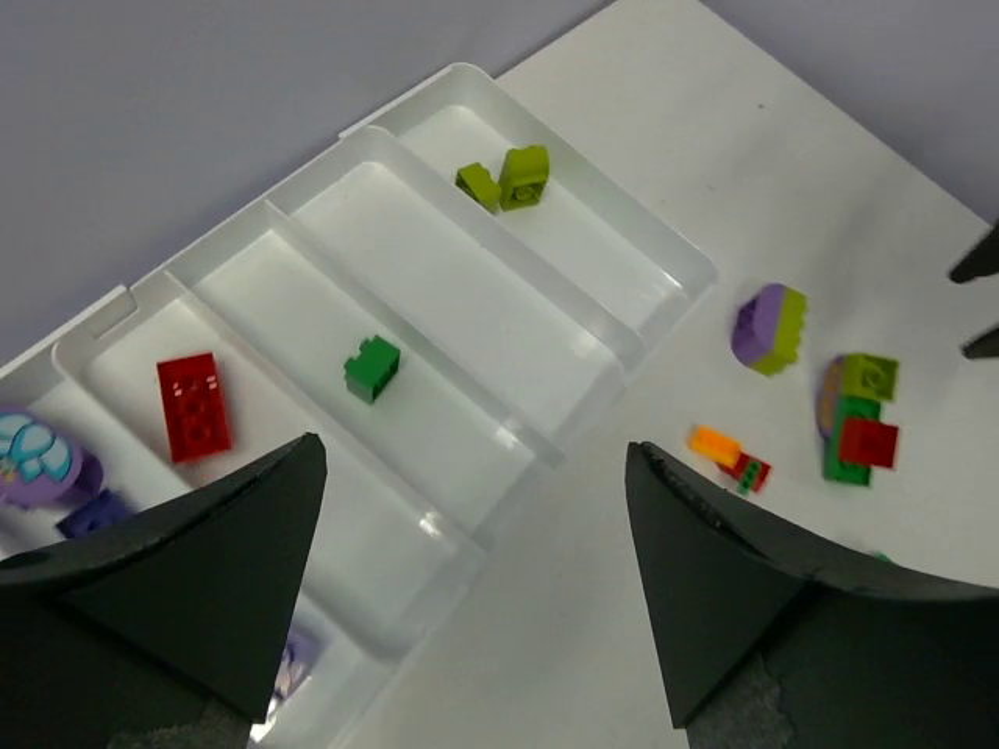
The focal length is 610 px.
**If you edit the photo so the dark green brick at column 372, row 369 and the red brick at column 194, row 406 trade places, would the dark green brick at column 372, row 369 then be on the right or left of the red brick at column 194, row 406?**
Left

**If the red brick at column 194, row 406 were slid straight toward the dark green brick at column 372, row 369, would it move right or left across the image?**
Right

